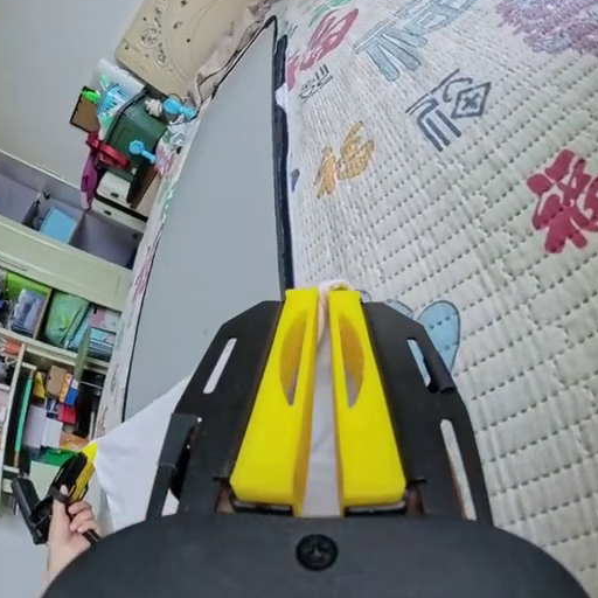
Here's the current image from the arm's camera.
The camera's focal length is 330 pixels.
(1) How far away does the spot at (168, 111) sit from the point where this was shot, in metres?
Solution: 2.557m from the camera.
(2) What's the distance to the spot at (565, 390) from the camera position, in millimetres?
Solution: The spot at (565, 390) sits about 174mm away.
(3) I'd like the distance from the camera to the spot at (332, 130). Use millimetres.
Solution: Maybe 513mm.
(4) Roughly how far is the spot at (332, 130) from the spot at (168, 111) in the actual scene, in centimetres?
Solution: About 276.2cm apart.
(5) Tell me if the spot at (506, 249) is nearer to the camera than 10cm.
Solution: nope
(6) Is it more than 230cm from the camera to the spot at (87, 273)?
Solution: yep
